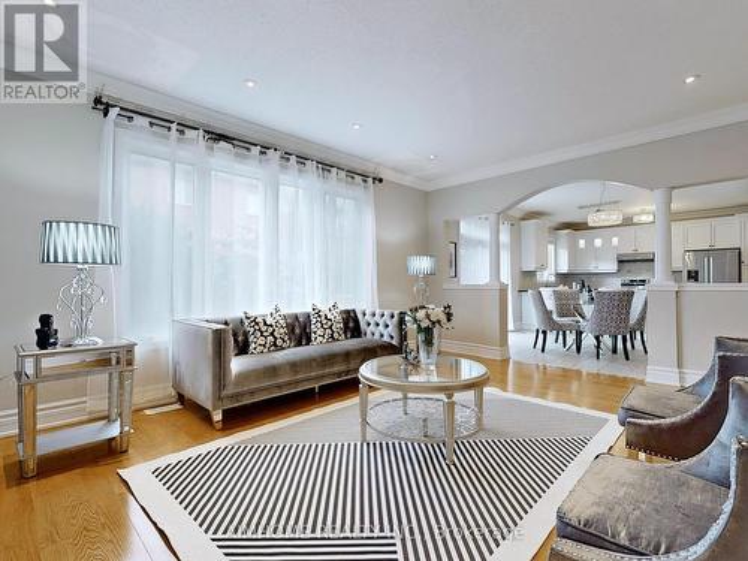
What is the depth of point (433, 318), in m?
2.855
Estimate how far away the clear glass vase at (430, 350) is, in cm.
292.4
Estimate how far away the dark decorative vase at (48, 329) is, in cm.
233.6
